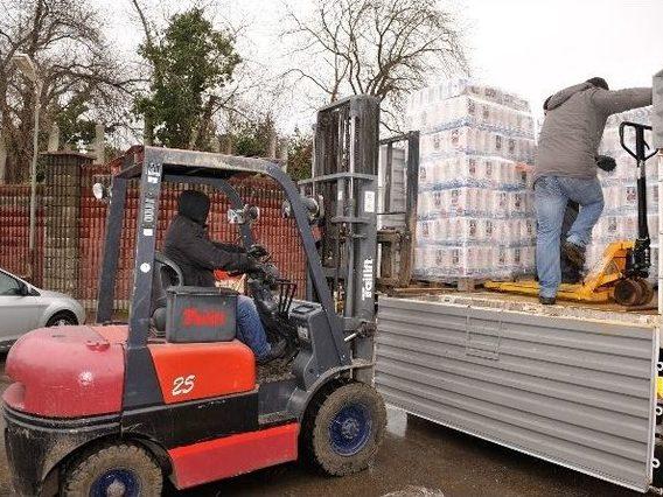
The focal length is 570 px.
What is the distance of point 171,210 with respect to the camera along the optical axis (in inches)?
463

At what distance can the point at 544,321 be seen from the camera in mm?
4126

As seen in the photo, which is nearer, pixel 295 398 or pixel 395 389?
pixel 295 398

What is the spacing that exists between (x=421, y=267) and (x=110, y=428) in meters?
3.72

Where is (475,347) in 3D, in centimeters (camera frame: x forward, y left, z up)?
(459, -116, -80)

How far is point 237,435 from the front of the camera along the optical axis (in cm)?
379

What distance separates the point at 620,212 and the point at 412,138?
2.22 m

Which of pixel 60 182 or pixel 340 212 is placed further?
pixel 60 182

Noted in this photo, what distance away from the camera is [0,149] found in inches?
654

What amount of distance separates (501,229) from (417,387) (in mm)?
1950

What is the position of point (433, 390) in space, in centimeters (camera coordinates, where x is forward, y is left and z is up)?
(500, -90, -125)

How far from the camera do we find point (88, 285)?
457 inches

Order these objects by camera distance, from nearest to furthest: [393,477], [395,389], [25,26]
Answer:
1. [393,477]
2. [395,389]
3. [25,26]

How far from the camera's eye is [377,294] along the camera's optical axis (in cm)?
574

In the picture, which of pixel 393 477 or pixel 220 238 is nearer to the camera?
pixel 393 477

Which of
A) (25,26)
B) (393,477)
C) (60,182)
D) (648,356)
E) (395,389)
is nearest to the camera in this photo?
(648,356)

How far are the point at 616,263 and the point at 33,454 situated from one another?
4.53 metres

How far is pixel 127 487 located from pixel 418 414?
8.64ft

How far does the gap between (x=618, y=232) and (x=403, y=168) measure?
2352 millimetres

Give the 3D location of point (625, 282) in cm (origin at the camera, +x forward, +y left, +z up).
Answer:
(451, -233, -27)

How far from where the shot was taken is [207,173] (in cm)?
466

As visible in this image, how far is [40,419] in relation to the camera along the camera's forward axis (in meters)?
3.28

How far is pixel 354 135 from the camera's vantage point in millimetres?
4796
